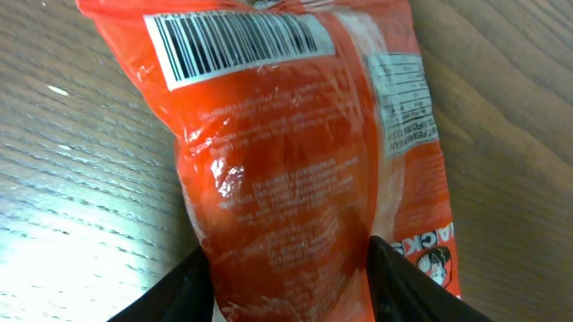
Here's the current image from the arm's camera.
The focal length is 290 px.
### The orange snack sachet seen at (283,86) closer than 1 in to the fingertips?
no

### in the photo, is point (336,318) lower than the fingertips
yes

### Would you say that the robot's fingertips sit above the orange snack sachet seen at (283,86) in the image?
no

